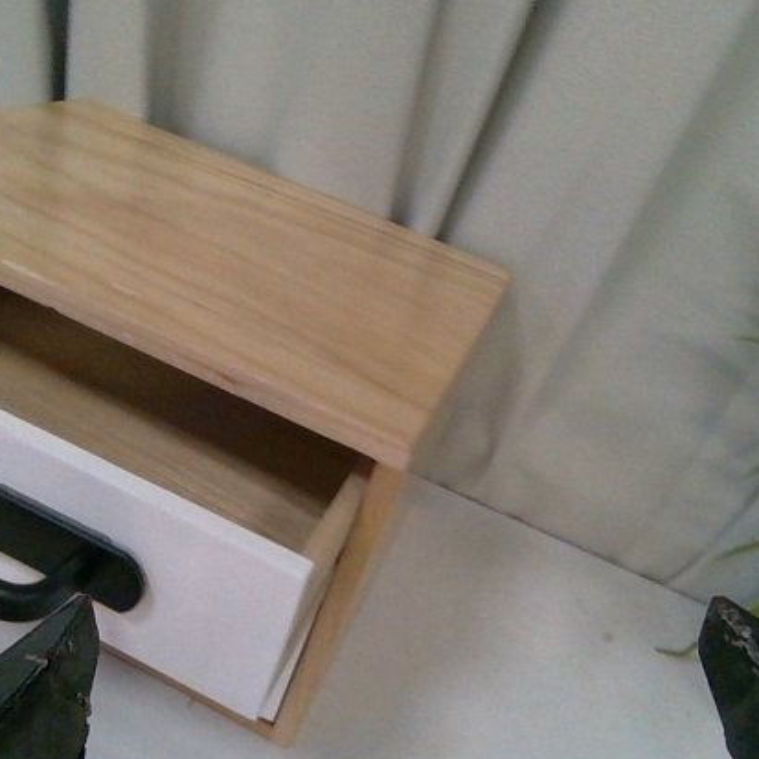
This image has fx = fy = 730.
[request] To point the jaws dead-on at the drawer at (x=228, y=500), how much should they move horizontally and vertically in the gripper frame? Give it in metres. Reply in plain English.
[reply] The in-plane displacement from the gripper axis to the drawer at (x=228, y=500) amounts to 0.056 metres left and 0.130 metres down.
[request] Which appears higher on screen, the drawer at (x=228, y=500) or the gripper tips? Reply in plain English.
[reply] The drawer at (x=228, y=500) is higher in the camera image.
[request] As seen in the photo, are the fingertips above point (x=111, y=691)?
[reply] Yes.
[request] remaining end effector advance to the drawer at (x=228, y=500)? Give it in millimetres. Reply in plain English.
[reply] Moving straight along its axis, the tool tip reaches the level of the drawer at (x=228, y=500) after 220 millimetres.
